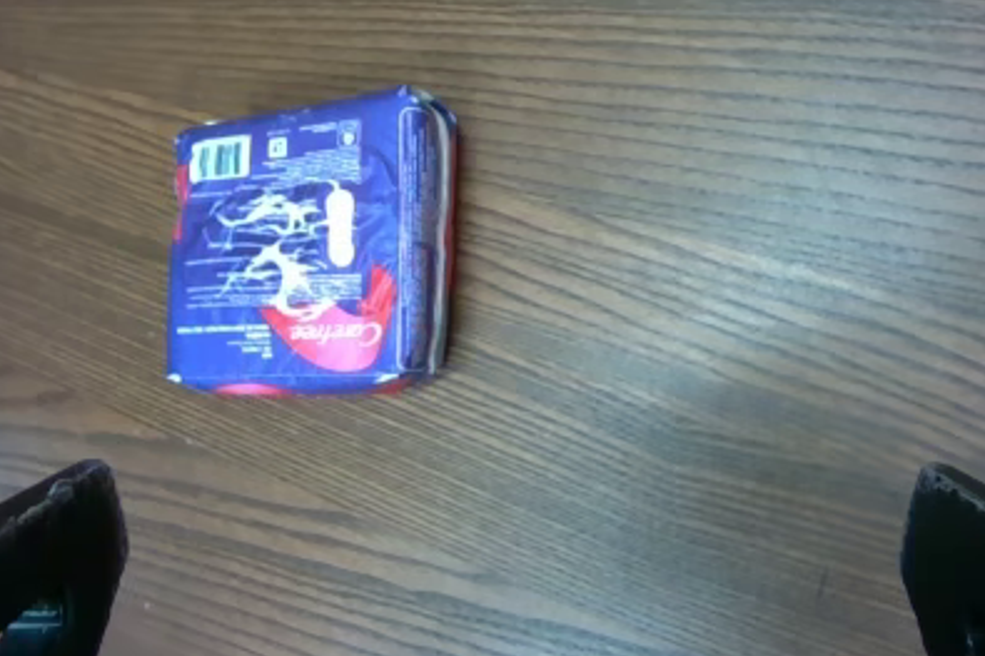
- forward gap from fingertips along the gripper's axis to the barcode located at (220, 163): 26.3 cm
- the barcode located at (220, 163) sideways distance from gripper: left by 13.0 cm
